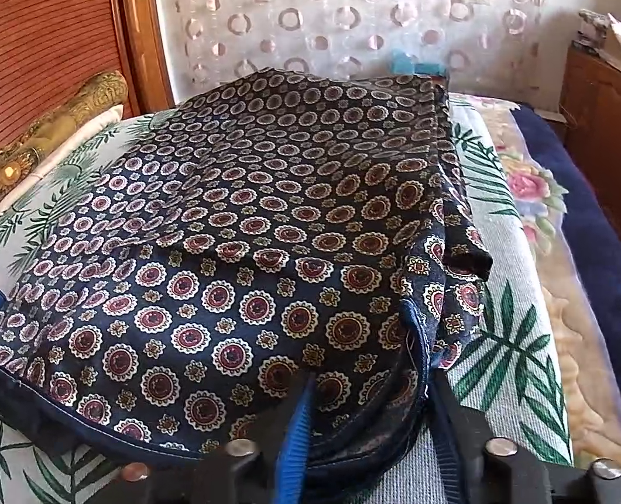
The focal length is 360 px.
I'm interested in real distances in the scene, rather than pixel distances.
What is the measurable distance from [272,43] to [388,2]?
63.9 centimetres

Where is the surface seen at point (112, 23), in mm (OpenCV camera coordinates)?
(-645, -712, 876)

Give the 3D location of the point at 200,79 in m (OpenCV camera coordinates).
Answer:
(-0.687, -1.030, 2.001)

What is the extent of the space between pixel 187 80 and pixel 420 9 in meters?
1.37

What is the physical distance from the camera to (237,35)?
5.897ft

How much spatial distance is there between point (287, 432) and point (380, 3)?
1927 mm

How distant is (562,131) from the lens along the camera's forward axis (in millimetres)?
1498

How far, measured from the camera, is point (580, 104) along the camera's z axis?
1300 mm

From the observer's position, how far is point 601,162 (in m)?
1.18

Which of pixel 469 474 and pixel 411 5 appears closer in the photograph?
pixel 469 474

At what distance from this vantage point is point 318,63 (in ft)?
5.88

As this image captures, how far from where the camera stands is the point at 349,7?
1564mm

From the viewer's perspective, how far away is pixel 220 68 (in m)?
1.94

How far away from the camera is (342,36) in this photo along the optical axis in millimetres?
1670

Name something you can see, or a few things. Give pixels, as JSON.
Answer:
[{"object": "palm-leaf bedspread", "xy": [513, 358]}, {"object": "navy medallion-print garment", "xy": [256, 253]}, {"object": "gold bolster", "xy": [45, 136]}]

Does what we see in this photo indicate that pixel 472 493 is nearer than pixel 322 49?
Yes

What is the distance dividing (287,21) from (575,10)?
143.3cm

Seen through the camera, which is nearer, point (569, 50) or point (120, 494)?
point (120, 494)
